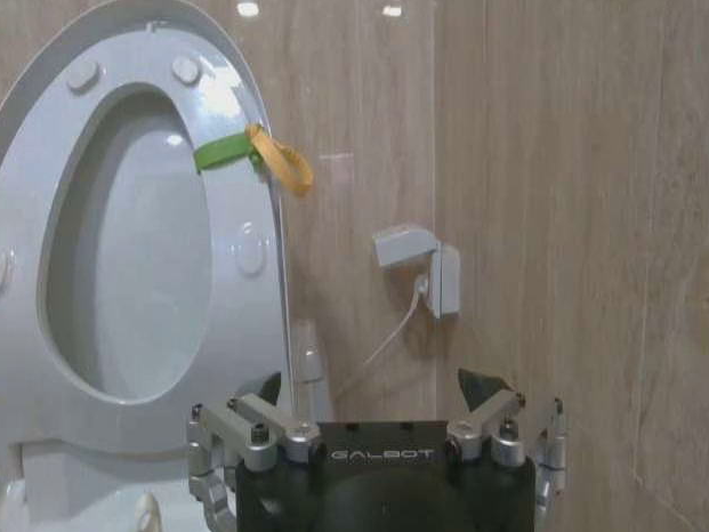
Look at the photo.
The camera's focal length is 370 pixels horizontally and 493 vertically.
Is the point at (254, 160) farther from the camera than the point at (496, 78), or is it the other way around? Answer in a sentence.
Seen from the camera, of the point at (254, 160) and the point at (496, 78) the further one is the point at (496, 78).

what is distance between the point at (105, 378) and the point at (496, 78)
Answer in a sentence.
The point at (105, 378) and the point at (496, 78) sit about 65.9 centimeters from each other.

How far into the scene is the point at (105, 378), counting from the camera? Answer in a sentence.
Relative to the camera, the point at (105, 378) sits at a depth of 49.2 centimeters.

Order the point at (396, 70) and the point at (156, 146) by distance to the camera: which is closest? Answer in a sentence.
Of the point at (396, 70) and the point at (156, 146), the camera is closer to the point at (156, 146).

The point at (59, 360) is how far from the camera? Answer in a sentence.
From the lens, the point at (59, 360) is about 44.0 centimeters away.

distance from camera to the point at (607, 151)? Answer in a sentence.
As far as I can tell, the point at (607, 151) is 35.9 centimeters from the camera.

